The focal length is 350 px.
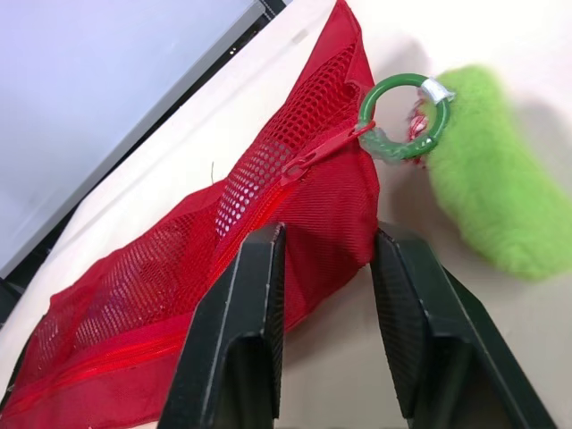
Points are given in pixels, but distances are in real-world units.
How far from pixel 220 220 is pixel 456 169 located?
0.106m

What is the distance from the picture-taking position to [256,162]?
149 mm

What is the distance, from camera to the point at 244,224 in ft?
0.464

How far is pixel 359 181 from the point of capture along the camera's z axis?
0.306 feet

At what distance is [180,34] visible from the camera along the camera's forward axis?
0.687 meters

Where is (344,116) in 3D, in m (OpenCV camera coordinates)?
(0.020, -0.034, 0.121)

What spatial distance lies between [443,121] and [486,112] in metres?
0.011

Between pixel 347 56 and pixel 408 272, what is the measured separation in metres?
0.098

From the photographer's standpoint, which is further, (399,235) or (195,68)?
(195,68)

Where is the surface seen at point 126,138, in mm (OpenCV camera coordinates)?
(-371, -177, 798)

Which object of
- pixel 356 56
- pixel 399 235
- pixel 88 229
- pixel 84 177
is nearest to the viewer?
pixel 399 235

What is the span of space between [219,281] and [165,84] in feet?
2.534

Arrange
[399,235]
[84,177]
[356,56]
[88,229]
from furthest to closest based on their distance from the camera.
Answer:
[84,177] > [88,229] > [356,56] > [399,235]

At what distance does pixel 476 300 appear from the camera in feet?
0.209

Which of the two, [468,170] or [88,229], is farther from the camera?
[88,229]

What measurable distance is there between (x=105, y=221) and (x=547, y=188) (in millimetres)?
538

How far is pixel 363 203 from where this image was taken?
0.089 m

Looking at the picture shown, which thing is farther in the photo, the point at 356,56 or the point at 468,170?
the point at 356,56

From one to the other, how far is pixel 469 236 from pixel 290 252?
47mm

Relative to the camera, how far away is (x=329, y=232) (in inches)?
3.61

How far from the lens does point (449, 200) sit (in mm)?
92

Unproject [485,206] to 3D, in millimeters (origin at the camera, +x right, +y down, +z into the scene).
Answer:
(47, -2, 83)

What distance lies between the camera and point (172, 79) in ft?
2.407
